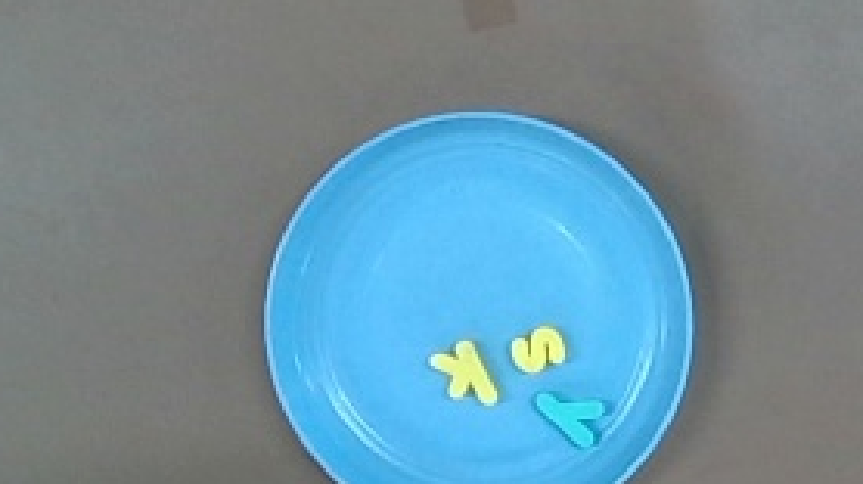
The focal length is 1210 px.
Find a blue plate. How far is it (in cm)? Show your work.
Position in the image: (467, 231)
Opposite edges: (329, 172), (630, 473)
Size in the image = sqrt((630 - 329)^2 + (473 - 172)^2) = 426 px
Actual size: about 19.7 cm
Depth = focal length * actual size / size in the image = 1210 * 19.7 / 426 = 56.0 cm
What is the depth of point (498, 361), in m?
0.57
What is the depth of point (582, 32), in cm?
56.6
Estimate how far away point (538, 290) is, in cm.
57.2
